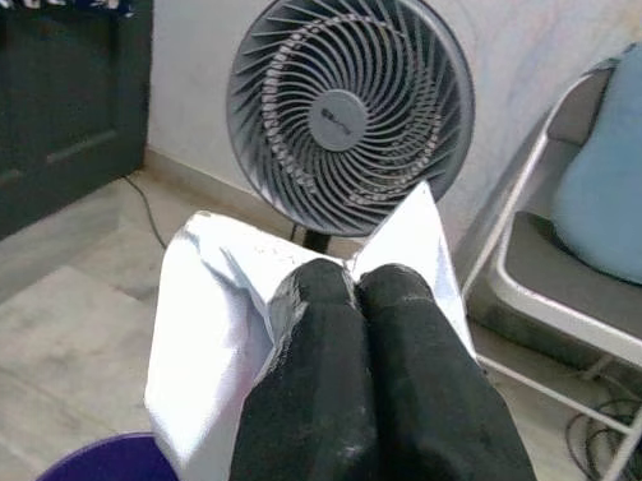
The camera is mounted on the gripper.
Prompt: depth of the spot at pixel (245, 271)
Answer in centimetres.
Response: 10.6 centimetres

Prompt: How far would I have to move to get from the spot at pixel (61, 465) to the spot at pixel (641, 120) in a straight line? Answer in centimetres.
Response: 101.3 centimetres

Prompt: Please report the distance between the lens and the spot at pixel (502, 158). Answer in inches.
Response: 45.8 inches

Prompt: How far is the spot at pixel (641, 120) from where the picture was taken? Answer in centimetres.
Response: 91.1 centimetres

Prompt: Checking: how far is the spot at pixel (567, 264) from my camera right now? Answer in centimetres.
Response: 93.6 centimetres

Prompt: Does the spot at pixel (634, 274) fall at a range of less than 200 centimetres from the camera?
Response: yep

